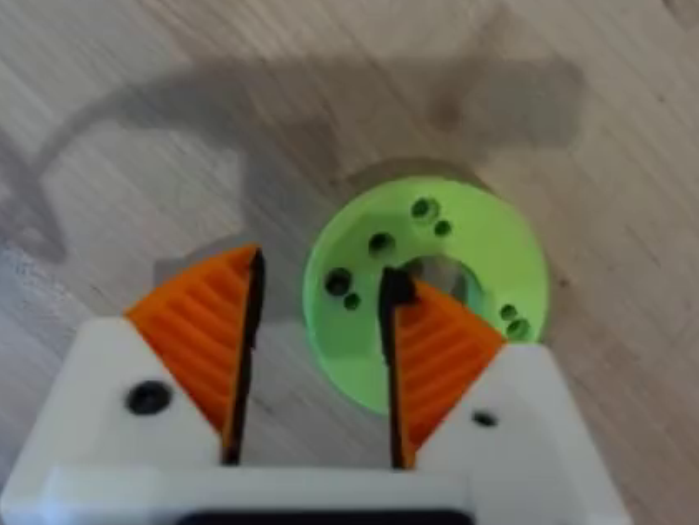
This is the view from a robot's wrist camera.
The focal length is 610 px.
Guess how far point [112, 343] is from the lens. I need it in inches. Return JSON. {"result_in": 5.8}
Range to point [482, 75]? I need it in inches. Return JSON. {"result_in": 8.6}
Estimate the camera's range to point [400, 50]. I need it in inches. Return JSON. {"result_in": 8.3}
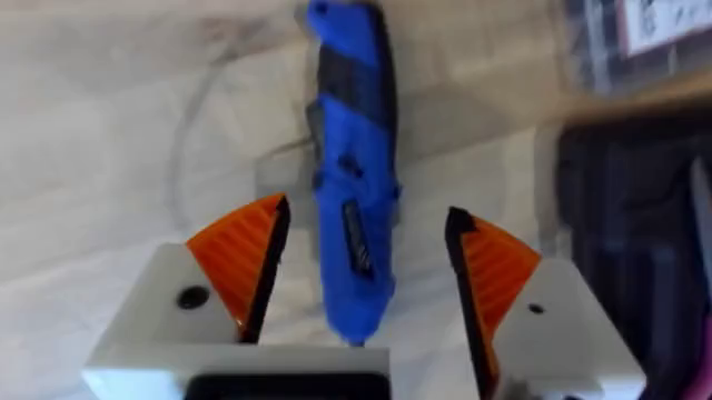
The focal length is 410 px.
Guess how far point [70, 237] is from the lens. I need it in inches. Return JSON. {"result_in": 10.4}
Range to point [241, 23]? I need it in inches. Return JSON. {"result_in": 9.8}
Estimate the camera's range to point [659, 50]. I need it in inches. Return JSON. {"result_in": 10.1}
